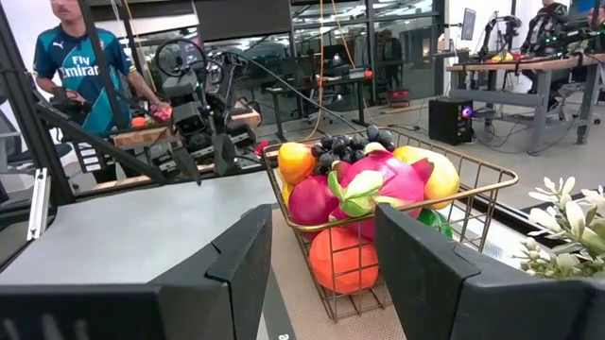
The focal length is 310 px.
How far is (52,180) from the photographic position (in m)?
0.639

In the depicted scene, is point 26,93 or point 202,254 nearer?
point 202,254

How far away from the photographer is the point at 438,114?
3.414 meters

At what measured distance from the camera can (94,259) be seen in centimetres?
46.5

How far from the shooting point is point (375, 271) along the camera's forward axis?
1.023 feet

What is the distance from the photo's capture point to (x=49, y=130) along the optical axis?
0.627 m

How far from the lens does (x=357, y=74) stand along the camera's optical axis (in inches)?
165.71

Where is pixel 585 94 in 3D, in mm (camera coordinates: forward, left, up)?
(2802, -2619, 661)

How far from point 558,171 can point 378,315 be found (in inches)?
112.02

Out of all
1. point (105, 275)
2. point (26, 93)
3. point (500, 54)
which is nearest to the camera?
point (105, 275)

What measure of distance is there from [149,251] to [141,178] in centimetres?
34.5

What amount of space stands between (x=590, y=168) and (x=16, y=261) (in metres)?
3.291

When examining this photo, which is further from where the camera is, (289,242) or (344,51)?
(344,51)

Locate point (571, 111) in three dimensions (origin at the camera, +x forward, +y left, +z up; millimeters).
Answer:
(2901, -2579, 523)

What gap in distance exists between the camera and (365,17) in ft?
14.650

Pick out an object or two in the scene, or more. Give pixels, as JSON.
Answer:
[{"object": "person", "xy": [81, 70]}]

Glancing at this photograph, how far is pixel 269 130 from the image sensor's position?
4491mm

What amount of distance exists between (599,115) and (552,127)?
3.901 feet
